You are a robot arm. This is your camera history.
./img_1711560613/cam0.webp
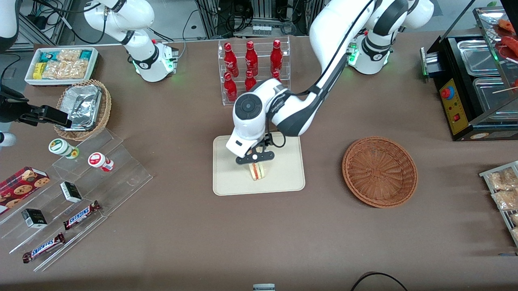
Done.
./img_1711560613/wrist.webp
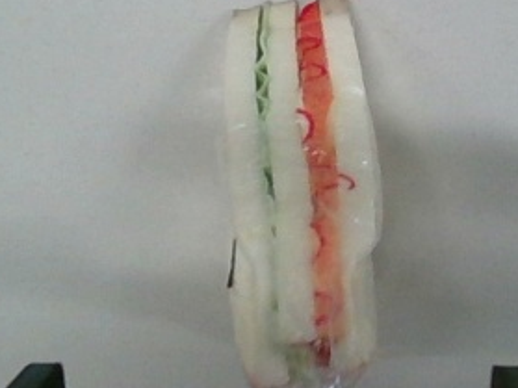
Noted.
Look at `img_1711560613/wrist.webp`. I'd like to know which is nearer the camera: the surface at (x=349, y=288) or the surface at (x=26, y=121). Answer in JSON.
{"value": "surface at (x=349, y=288)"}
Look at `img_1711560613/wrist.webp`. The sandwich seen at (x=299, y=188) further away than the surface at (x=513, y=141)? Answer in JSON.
{"value": false}
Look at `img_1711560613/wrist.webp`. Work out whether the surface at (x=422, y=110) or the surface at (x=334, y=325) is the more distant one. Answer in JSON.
{"value": "surface at (x=422, y=110)"}
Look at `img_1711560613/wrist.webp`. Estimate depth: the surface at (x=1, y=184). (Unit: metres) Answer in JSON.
{"value_m": 0.315}
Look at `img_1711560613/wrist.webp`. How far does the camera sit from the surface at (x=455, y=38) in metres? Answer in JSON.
{"value_m": 0.281}
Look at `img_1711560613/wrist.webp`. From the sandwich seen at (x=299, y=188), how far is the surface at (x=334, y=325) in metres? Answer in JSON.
{"value_m": 0.048}
